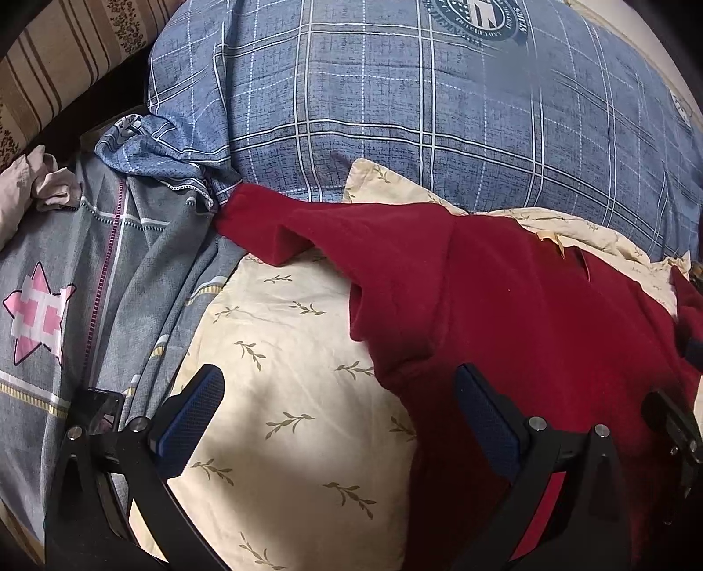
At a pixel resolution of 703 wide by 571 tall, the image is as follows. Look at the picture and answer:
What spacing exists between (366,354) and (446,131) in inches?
12.42

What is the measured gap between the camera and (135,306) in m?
0.220

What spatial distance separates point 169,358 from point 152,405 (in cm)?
4.7

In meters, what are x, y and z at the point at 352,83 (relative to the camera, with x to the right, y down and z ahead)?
(0.017, -0.285, 0.297)

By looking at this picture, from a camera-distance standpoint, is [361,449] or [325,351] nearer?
[361,449]

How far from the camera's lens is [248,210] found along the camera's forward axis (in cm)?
34.9

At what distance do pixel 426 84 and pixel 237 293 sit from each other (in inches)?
14.05

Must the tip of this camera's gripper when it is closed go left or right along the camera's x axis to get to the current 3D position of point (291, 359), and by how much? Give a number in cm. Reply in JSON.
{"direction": "left", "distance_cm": 3.3}

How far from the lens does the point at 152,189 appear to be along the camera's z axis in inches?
11.72

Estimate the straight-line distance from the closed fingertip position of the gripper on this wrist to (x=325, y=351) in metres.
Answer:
0.053

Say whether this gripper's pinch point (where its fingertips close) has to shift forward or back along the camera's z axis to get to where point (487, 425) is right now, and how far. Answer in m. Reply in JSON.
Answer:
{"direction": "back", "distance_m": 0.054}

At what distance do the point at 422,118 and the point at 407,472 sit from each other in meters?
0.388

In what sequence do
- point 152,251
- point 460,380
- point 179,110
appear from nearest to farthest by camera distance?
point 460,380, point 152,251, point 179,110

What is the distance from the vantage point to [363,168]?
12.37 inches

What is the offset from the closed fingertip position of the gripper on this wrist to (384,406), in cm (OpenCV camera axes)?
(2.7, 3.8, 2.3)

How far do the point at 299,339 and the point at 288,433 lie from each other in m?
0.069

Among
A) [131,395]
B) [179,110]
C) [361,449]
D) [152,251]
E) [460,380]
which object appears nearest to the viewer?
[460,380]

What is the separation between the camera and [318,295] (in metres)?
0.223

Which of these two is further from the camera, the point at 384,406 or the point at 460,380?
the point at 384,406

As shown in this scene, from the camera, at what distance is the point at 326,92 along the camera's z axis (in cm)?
30.7

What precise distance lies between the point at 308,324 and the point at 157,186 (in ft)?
1.039

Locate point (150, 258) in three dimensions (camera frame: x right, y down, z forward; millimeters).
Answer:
(-211, -34, 248)

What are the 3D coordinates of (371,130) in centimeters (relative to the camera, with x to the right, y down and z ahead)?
(4.3, -21.7, 32.4)

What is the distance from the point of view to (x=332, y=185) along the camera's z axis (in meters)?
0.373

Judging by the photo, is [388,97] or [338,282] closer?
[338,282]

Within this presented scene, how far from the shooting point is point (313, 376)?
0.170 metres

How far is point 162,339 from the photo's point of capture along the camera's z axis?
210mm
